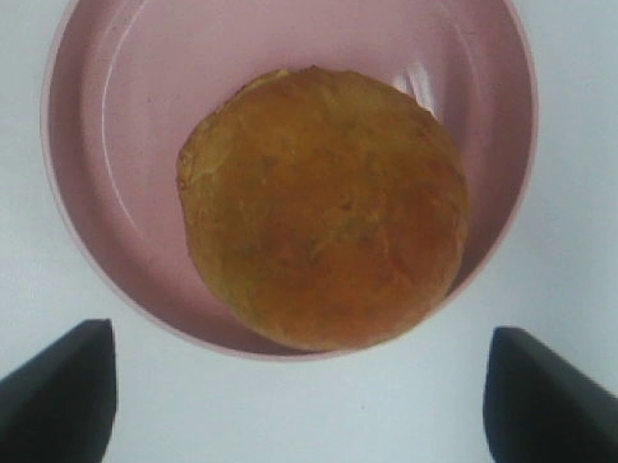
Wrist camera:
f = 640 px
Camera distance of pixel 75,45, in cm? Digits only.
25
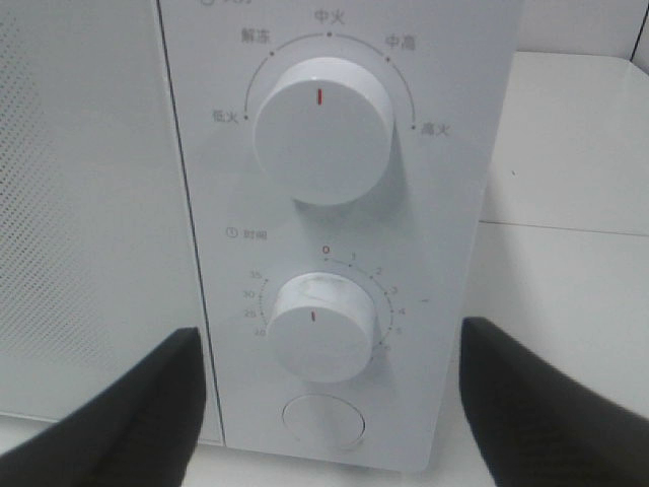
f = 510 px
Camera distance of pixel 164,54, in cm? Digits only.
14
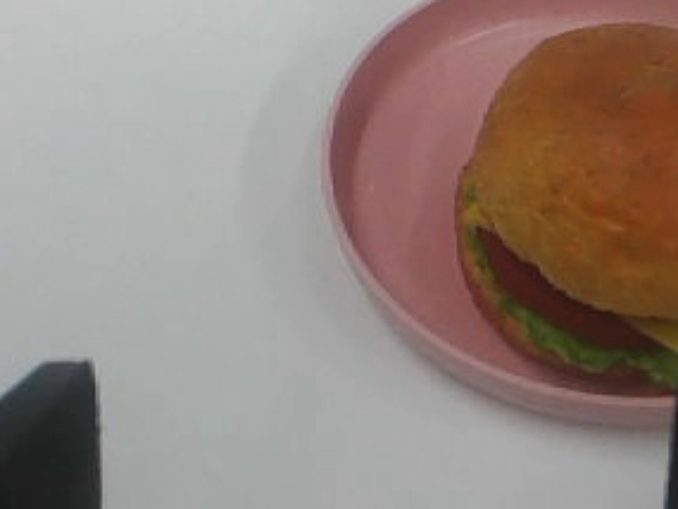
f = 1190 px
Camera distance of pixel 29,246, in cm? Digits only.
43
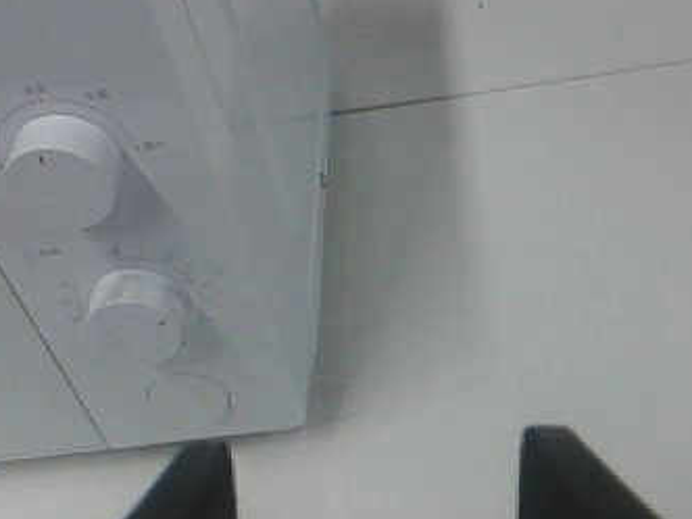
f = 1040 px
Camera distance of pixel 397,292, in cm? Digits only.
53
